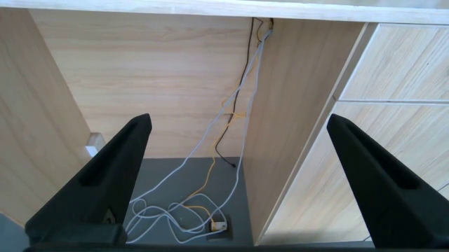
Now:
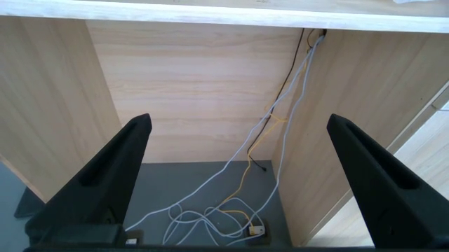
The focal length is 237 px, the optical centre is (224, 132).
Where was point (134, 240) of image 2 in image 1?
hidden
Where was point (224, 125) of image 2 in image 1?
[189, 121]
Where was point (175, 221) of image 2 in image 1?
[137, 216]
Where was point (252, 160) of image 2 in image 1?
[220, 157]
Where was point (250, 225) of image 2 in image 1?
[211, 220]
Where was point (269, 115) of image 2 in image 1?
[232, 110]
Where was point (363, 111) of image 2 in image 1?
[293, 104]
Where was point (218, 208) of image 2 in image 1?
[182, 204]
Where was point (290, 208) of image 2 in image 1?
[252, 204]
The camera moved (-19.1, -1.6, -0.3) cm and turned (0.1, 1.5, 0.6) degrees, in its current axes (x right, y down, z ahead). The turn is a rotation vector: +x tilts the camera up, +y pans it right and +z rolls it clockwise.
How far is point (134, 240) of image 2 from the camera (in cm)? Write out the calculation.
Match in image 1: hidden, so can't triangulate
Depth by eye ~ 100.7 cm
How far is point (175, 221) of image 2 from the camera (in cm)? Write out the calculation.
Match in image 1: (137, 216)
Lens distortion: small
With the camera's turn undone = (137, 216) rotated by (-0.1, -1.5, -0.6) degrees = (131, 218)
Parallax in x = 131 - 175 = -44 px
Pixels from centre = 131 - 224 = -93 px
Depth = (focal length * move right - pixels from centre * move ahead) / parallax = (237 * (-19.1) - (-93) * (-0.3)) / (-44) = (-4526.7 - 27.9) / (-44) = -4554.6 / (-44) = 103.5 cm
